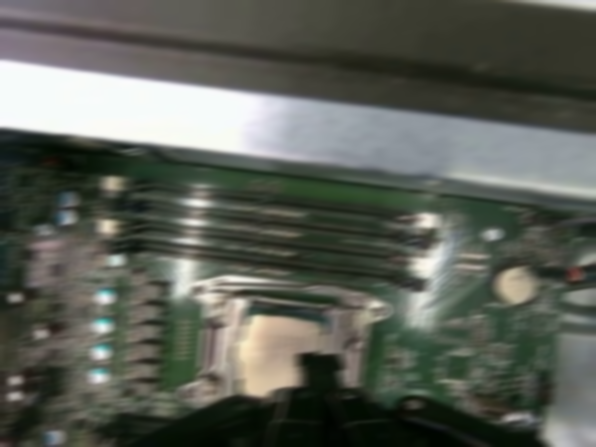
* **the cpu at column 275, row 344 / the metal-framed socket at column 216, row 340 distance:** 0.031 metres
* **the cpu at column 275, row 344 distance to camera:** 0.188 metres
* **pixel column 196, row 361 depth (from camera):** 0.197 metres
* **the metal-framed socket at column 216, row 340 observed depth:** 0.191 metres
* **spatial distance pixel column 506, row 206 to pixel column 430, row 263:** 0.049 metres
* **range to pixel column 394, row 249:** 0.190 metres
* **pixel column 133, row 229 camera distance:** 0.185 metres
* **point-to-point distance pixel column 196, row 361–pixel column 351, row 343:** 0.083 metres
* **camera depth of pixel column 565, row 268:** 0.181 metres
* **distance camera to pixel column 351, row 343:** 0.191 metres
